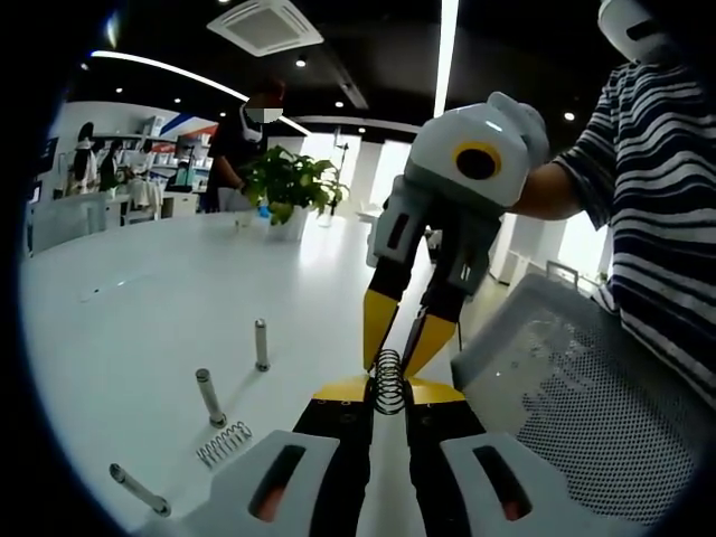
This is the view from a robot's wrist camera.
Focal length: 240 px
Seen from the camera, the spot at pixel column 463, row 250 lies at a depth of 14.9 centimetres.
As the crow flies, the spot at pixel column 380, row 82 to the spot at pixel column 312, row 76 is 100.8 centimetres.
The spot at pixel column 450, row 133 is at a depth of 10.5 centimetres.
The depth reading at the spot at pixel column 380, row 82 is 244.1 centimetres.
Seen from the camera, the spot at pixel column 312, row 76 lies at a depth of 242.5 centimetres.
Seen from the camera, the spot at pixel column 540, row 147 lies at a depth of 10.3 centimetres.
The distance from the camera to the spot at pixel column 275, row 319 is 31.5 centimetres.
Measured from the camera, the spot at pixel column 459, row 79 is 204.9 centimetres away.
